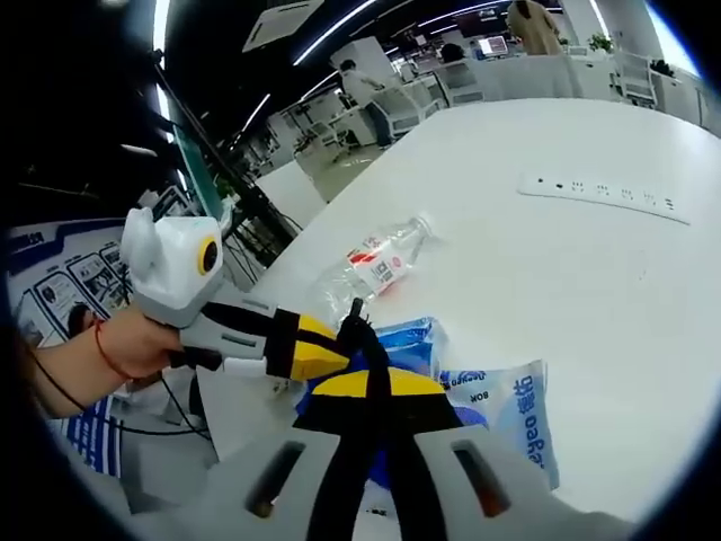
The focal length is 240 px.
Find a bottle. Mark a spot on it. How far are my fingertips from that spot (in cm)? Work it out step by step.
Where the fingertips would meet: pixel (392, 360), depth: about 12.8 cm
Bottle: pixel (386, 254), depth: about 25.8 cm
Forward = object depth - fingertip depth = 25.8 - 12.8 = 13.0 cm
Right of the fingertips: about 0.4 cm
Down from the fingertips: about -6.5 cm
Straight-line distance = sqrt(forward^2 + right^2 + down^2) = sqrt(13.0^2 + 0.4^2 + (-6.5)^2) = 14.5 cm
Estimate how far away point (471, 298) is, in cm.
22.1
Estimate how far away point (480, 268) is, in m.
0.24
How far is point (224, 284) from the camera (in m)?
0.18
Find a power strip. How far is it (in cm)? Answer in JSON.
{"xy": [552, 185], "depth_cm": 25.5}
